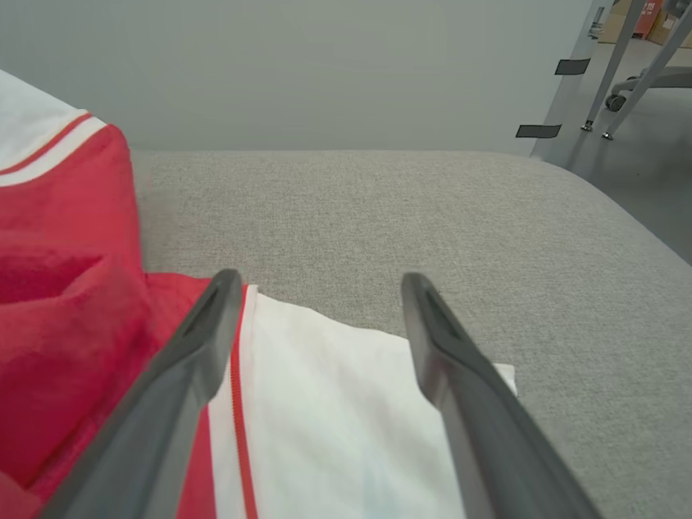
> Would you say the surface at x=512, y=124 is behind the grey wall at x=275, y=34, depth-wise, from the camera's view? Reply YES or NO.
YES
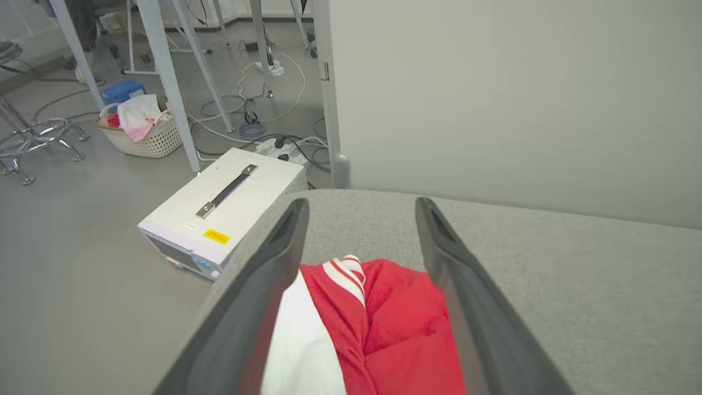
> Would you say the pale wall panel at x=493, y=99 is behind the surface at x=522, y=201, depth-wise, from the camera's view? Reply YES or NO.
NO
